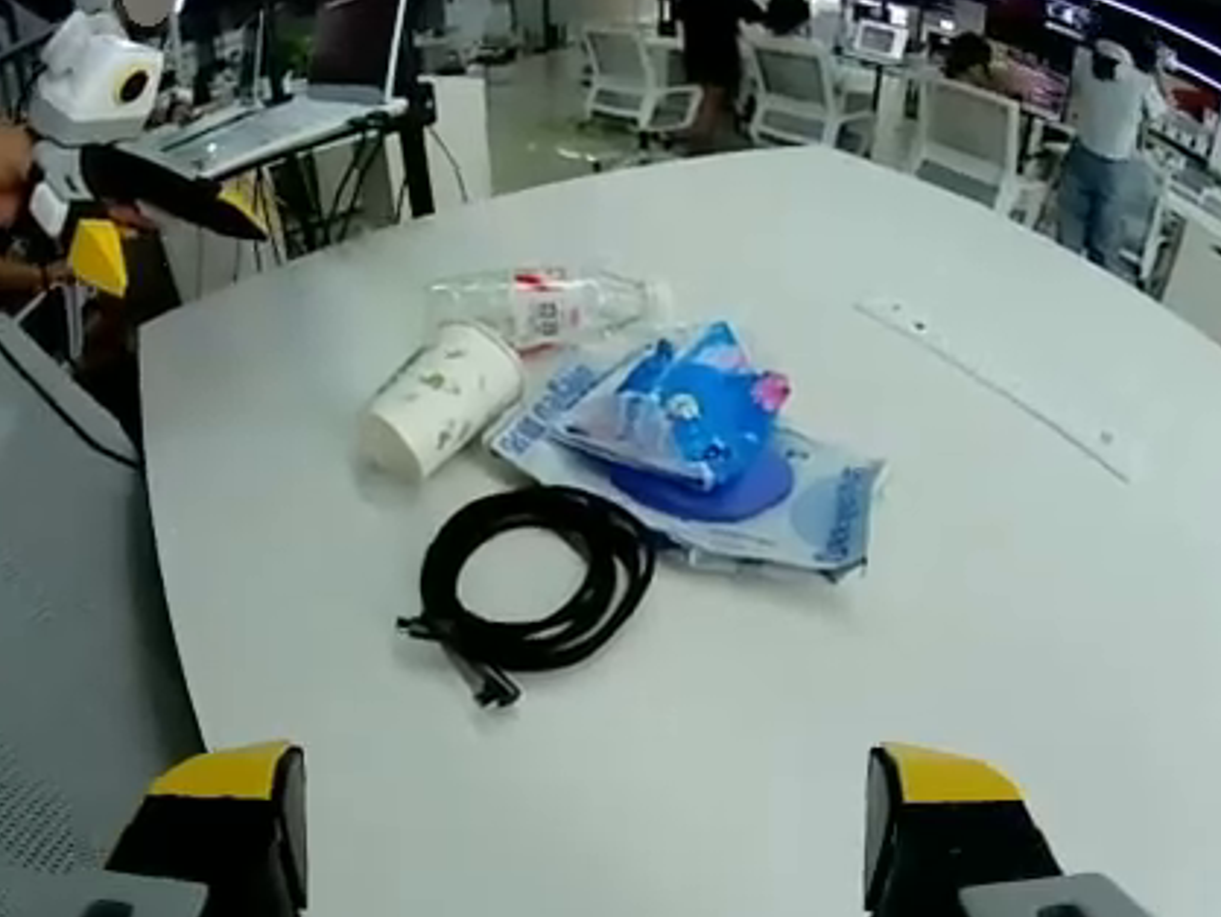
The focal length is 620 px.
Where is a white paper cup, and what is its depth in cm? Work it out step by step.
Location: (460, 381)
Opposite edges: (402, 369), (473, 439)
Size in the image = √((473 - 402)² + (439 - 369)²) = 100 px
True size ≈ 5.5 cm
Distance = focal length · true size / size in the image = 620 · 5.5 / 100 = 34.1 cm
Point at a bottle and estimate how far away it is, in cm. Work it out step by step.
Location: (536, 308)
Opposite edges: (430, 309), (667, 309)
Size in the image = 667 - 430 = 237 px
True size ≈ 16.9 cm
Distance = focal length · true size / size in the image = 620 · 16.9 / 237 = 44.2 cm
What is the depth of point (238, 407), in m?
0.41
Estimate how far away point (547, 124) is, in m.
3.89
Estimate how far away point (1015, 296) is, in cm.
54.3
